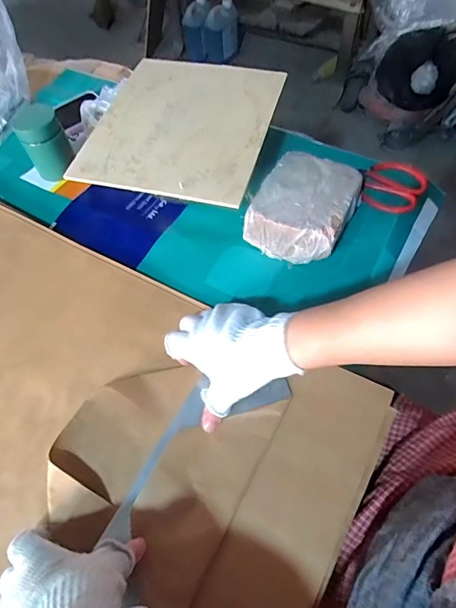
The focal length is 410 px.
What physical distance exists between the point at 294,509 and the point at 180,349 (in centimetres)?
19.0

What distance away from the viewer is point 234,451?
1.347 feet

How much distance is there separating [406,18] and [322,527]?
1.973 meters

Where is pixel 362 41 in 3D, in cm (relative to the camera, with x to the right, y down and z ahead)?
(62.5, -122.3, 191.2)

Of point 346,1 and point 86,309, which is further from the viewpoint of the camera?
point 346,1

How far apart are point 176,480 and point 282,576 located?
0.124 metres

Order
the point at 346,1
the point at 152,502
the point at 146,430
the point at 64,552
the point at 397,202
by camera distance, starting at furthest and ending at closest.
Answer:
the point at 346,1, the point at 397,202, the point at 146,430, the point at 152,502, the point at 64,552

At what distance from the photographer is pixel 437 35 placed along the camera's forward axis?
65.49 inches

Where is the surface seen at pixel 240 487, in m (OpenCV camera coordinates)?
(0.012, 0.176, 0.394)

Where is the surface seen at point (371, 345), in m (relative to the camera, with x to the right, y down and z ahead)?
(0.119, 0.035, 0.341)

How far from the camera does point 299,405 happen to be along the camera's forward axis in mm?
434

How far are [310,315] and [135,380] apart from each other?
205 mm

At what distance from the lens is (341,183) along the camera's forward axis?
1.752 ft

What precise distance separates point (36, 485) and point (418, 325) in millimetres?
382

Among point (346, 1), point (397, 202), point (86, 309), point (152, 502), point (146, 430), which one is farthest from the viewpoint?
point (346, 1)

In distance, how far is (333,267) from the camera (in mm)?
531

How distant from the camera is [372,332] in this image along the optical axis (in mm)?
335

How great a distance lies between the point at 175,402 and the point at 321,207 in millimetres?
292

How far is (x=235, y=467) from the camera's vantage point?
40.3cm

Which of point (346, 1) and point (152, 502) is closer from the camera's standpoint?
point (152, 502)

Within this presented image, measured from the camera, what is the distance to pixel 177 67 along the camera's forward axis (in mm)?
651

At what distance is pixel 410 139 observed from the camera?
1.638 meters
